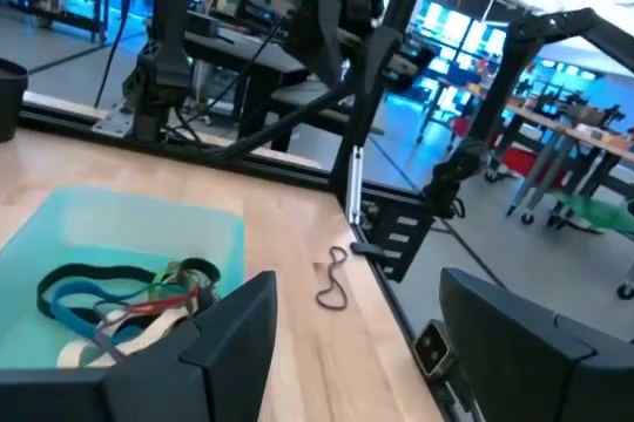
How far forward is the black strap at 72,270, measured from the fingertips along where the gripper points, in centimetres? 22.0 centimetres
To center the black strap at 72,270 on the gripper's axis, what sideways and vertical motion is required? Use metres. left: 0.247 metres and down: 0.115 metres
